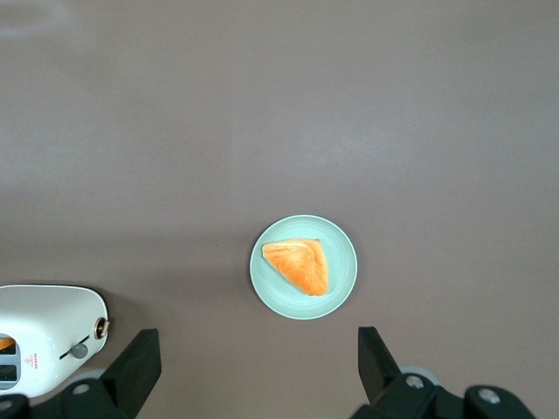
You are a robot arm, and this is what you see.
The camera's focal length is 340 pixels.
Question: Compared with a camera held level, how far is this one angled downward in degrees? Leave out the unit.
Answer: 86

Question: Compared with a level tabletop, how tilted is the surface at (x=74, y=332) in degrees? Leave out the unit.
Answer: 88

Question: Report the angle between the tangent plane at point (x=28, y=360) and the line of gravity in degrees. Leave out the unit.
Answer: 88

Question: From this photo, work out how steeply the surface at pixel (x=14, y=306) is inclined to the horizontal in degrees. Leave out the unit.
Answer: 87

